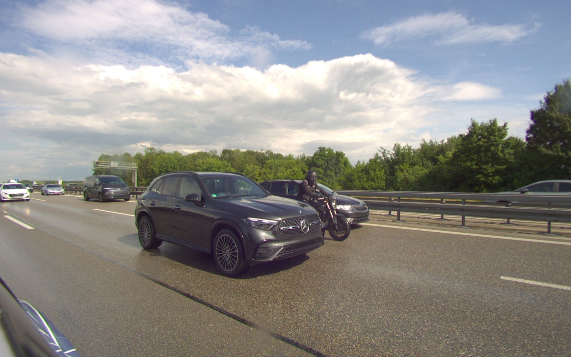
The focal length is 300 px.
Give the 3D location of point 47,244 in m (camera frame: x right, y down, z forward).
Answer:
(-5.54, 1.56, 7.04)

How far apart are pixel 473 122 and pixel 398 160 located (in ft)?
78.4

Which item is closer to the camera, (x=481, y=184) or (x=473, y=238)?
(x=473, y=238)

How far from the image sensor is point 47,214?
46.1ft

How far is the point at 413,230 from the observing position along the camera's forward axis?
8489 mm

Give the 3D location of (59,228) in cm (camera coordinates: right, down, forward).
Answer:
(-729, 161, 978)

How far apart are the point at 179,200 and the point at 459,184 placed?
3653cm

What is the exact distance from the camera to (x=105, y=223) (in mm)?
10481

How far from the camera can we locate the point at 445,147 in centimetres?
5370

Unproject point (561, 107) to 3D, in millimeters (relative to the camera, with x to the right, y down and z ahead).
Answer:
(26511, -6422, 28076)

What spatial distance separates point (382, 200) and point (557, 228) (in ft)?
18.6

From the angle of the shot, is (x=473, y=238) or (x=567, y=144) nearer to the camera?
(x=473, y=238)

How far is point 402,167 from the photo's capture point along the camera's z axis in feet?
171

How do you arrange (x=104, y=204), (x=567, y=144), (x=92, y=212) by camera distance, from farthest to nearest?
(x=567, y=144) → (x=104, y=204) → (x=92, y=212)

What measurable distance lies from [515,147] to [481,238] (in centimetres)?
2868

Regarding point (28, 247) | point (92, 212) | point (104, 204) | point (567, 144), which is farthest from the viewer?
point (567, 144)

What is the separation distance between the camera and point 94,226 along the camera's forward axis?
32.9ft

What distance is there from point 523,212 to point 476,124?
27213 millimetres

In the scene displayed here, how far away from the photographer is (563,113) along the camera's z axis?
2632cm

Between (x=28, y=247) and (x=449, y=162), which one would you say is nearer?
(x=28, y=247)

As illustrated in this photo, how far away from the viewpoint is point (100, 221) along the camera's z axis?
11418 millimetres

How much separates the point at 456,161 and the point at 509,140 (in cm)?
535

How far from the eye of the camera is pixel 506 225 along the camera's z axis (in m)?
9.61
